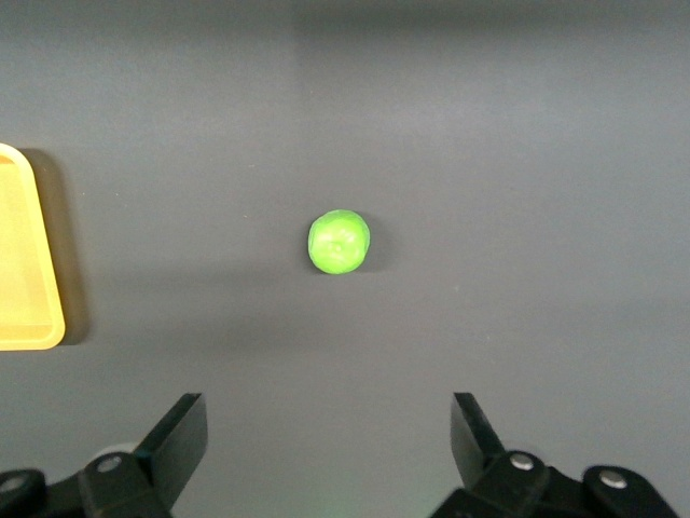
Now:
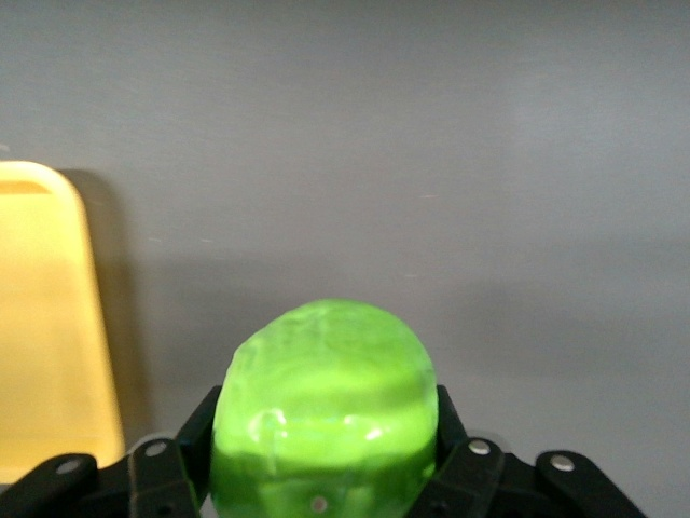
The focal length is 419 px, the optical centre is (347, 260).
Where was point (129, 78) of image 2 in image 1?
[63, 97]
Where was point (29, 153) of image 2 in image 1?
[2, 143]
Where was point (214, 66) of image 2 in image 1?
[114, 90]
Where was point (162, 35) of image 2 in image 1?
[82, 71]
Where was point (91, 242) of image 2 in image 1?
[44, 198]
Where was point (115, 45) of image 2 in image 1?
[53, 77]
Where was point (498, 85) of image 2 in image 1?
[286, 101]
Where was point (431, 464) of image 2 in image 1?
on the gripper
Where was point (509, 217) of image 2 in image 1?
[300, 182]
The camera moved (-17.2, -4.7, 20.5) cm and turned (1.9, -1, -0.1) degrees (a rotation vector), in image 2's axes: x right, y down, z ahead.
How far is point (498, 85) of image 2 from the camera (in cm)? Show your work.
Match in image 1: (286, 101)
Lens distortion: small
With the camera's turn undone = (286, 101) rotated by (-1.9, 1, 0.1) degrees = (294, 117)
Disparity in x = 294 − 498 = -204 px
Pixels from centre = 294 − 347 = -53 px
Depth = (focal length × move right − pixels from centre × move ahead) / disparity = (419 × (-17.2) − (-53) × 20.5) / (-204) = (-7206.8 − (-1086.5)) / (-204) = -6120.3 / (-204) = 30.0 cm
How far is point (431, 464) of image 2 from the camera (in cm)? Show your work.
Match in image 1: it moves with the camera, so can't triangulate
Depth by eye ≈ 11.7 cm
